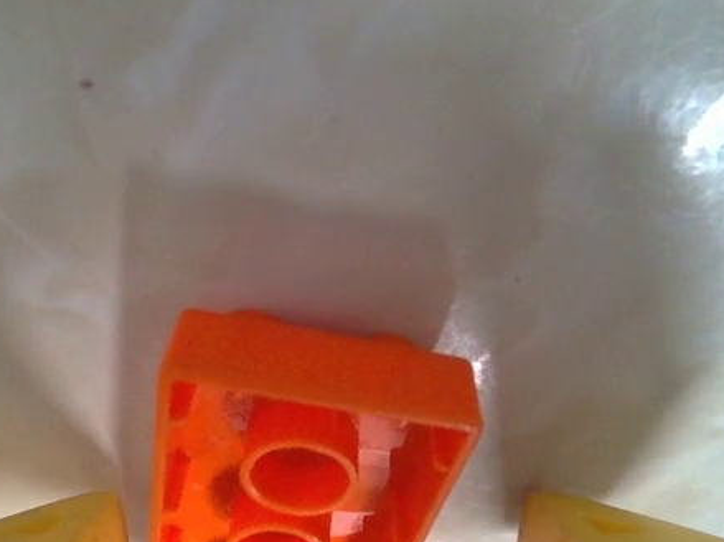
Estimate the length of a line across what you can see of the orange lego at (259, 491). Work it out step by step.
True size ≈ 3.2 cm
Edges: (154, 485), (442, 502)
Size in pixels = √((442 - 154)² + (502 - 485)²) = 289 px
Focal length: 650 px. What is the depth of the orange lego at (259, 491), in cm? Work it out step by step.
Depth = focal length · true size / size in pixels = 650 · 3.2 / 289 = 7.2 cm
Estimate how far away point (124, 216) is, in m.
0.068
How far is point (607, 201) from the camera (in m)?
0.064
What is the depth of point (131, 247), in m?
0.070
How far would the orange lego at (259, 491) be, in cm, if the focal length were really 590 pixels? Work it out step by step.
Depth = focal length · true size / size in pixels = 590 · 3.2 / 289 = 6.5 cm
